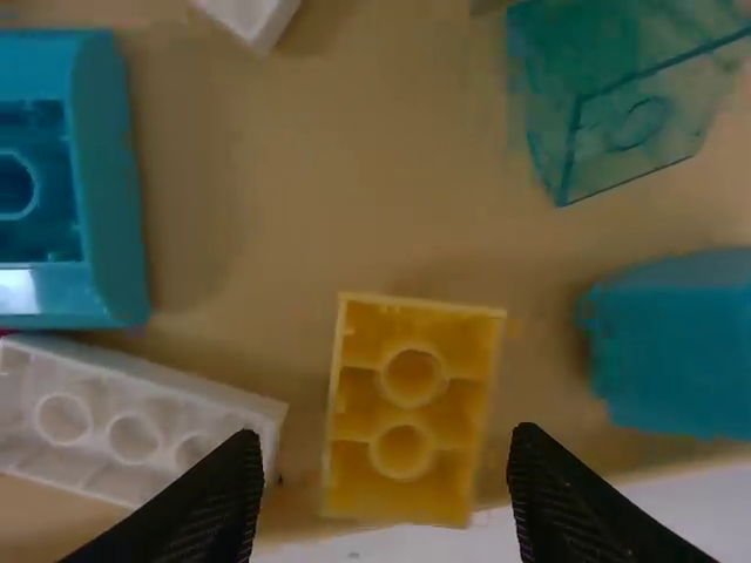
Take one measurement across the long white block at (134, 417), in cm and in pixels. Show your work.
Actual size ≈ 3.5 cm
Opposite edges: (113, 502), (149, 363)
Size in pixels = √((149 - 113)² + (502 - 363)²) = 144 px
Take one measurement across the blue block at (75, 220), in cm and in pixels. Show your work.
Actual size ≈ 5.9 cm
Opposite edges: (75, 31), (75, 329)
Size in pixels = 329 - 31 = 298 px
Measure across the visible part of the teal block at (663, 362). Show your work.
Actual size ≈ 3.9 cm
Opposite edges: (663, 260), (663, 433)
Size in pixels = 433 - 260 = 173 px
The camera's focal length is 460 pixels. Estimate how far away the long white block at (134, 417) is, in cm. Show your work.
Distance from the camera = focal length × actual size / size in pixels = 460 × 3.5 / 144 = 11.2 cm
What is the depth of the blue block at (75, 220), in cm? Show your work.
Distance from the camera = focal length × actual size / size in pixels = 460 × 5.9 / 298 = 9.1 cm
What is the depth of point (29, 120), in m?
0.086
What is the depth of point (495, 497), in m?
0.120
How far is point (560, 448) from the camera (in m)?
0.079
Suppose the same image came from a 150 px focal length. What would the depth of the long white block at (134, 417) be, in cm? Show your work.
Distance from the camera = focal length × actual size / size in pixels = 150 × 3.5 / 144 = 3.6 cm
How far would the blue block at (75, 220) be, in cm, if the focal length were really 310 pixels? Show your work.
Distance from the camera = focal length × actual size / size in pixels = 310 × 5.9 / 298 = 6.1 cm
